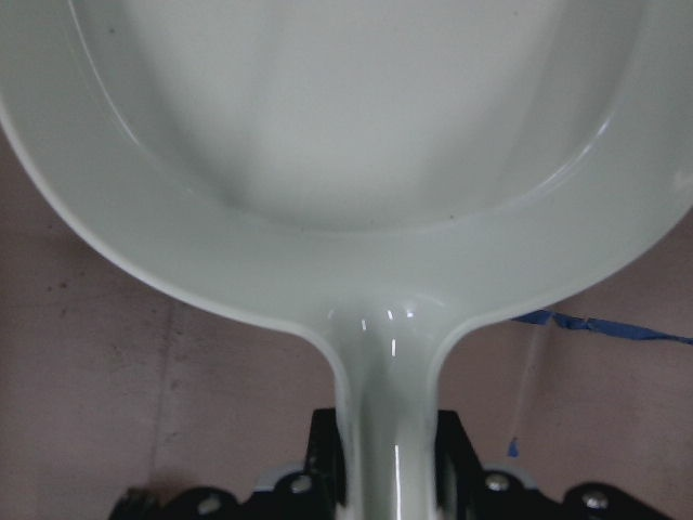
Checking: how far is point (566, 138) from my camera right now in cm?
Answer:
18.1 cm
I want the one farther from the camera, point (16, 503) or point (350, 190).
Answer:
point (16, 503)
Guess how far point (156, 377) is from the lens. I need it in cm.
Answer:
35.3 cm
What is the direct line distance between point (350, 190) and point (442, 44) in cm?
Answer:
6.0 cm
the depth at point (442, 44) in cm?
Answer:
17.6 cm
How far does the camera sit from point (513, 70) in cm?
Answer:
17.9 cm
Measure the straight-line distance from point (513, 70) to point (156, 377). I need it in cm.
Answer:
30.0 cm
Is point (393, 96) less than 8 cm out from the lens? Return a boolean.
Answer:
false
